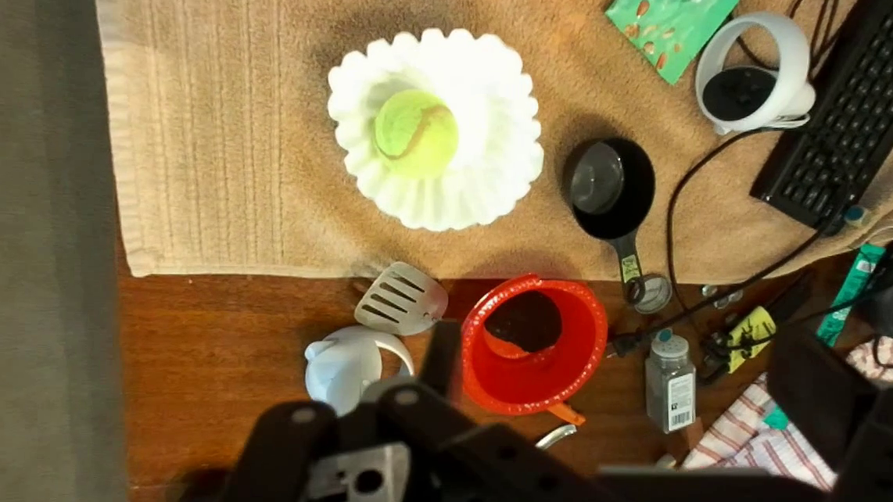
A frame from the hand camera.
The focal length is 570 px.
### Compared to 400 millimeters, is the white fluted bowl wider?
No.

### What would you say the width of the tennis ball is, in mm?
60 millimeters.

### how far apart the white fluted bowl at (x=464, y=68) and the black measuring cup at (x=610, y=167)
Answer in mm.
177 millimeters.

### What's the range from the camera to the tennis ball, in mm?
410 millimeters.

